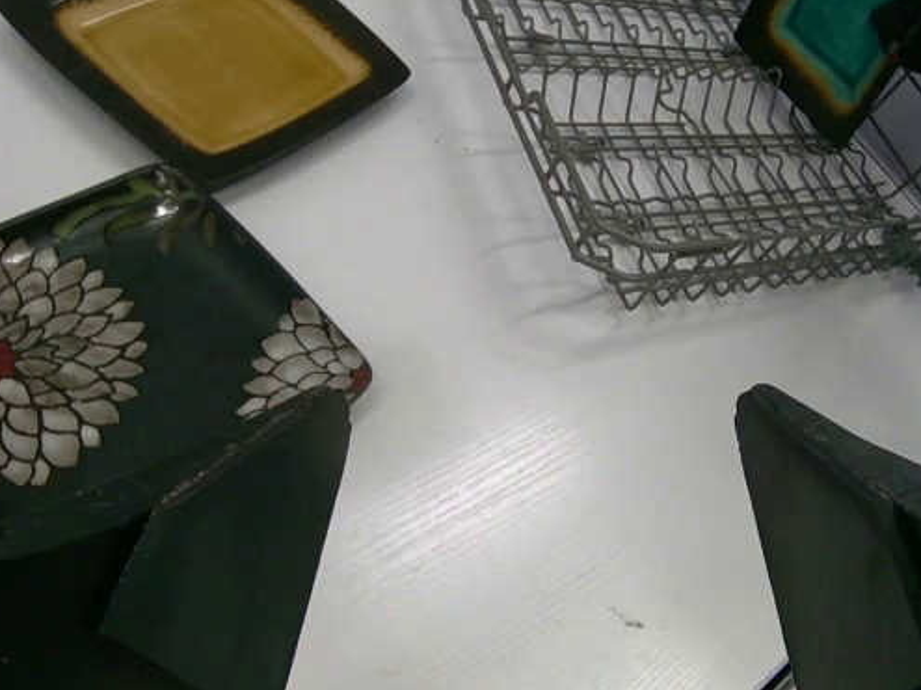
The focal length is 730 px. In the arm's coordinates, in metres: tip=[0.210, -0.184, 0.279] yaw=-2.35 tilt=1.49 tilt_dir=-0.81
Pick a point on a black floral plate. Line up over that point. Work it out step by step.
Black floral plate: pixel (101, 335)
Going straight down, the gripper lands at: (370, 636)
Offset right in the image ≈ -0.163 m
Offset up in the image ≈ 0.136 m
Image right, in the arm's axes = (cos(yaw), sin(yaw)) = (cos(-2.35), sin(-2.35)) = (-0.703, -0.711)
Image up, in the arm's axes = (-sin(yaw), cos(yaw)) = (0.711, -0.703)
Move = offset right × image right + offset up × image up = -0.163 × (-0.703, -0.711) + 0.136 × (0.711, -0.703) = (0.211, 0.020) m
Target = tip + move = (0.210, -0.184) + (0.211, 0.020) = (0.421, -0.164) m
Distance to move = √(0.211² + 0.020²) = 0.212 m
Lined up already (within 0.02 m)? 0.212 ≥ 0.02, so no
